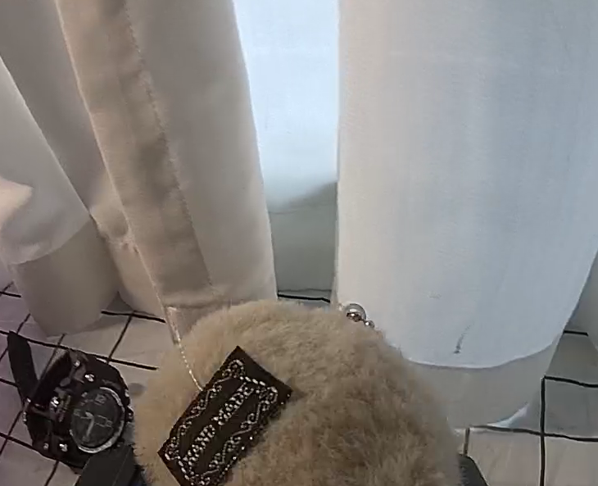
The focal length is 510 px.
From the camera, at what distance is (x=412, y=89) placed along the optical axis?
0.492ft

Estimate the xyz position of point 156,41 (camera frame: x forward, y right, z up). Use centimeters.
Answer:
(17.8, -5.4, 7.8)

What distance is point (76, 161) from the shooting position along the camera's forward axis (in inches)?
10.87

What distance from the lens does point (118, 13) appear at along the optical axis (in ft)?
0.558

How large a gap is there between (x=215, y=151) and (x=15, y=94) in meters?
0.141

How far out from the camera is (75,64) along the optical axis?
19.0cm

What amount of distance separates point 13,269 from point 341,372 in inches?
12.25

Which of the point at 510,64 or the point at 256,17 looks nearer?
the point at 510,64

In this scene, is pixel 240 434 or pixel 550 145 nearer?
pixel 240 434

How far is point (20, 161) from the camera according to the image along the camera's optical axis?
0.894 feet

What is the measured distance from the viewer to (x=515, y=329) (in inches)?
8.31

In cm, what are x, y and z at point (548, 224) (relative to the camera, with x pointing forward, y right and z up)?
(16.9, 9.1, 0.8)

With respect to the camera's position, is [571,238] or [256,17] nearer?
[571,238]

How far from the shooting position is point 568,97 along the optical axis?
0.438ft

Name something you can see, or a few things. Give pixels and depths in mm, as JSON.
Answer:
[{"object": "round fluffy pouch", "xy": [303, 474], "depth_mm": 71}, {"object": "black watch", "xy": [78, 412], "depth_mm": 243}]

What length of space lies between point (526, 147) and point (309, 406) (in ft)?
0.379

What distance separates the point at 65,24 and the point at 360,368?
182mm

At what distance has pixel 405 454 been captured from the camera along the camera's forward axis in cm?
7.2
